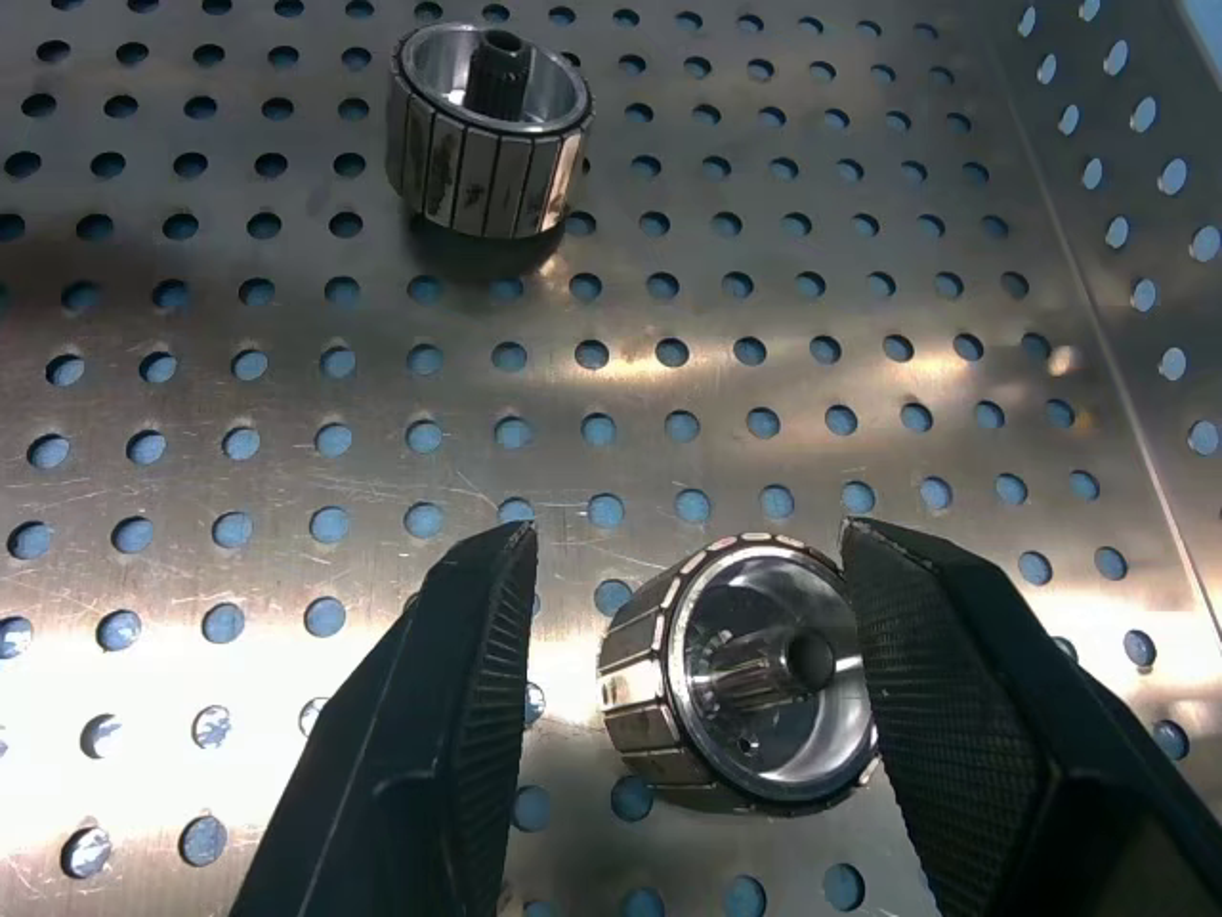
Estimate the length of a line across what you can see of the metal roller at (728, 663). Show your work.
Physical span ≈ 3.7 cm
Edges: (706, 548), (755, 803)
Span in the image = √((755 − 706)² + (803 − 548)²) = 260 px
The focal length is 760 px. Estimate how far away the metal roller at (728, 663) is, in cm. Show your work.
Depth = focal length × physical span / span in the image = 760 × 3.7 / 260 = 10.8 cm
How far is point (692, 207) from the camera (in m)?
0.185
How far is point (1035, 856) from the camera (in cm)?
6.1
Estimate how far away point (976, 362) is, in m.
0.180
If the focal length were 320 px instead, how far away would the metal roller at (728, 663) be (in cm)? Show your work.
Depth = focal length × physical span / span in the image = 320 × 3.7 / 260 = 4.6 cm
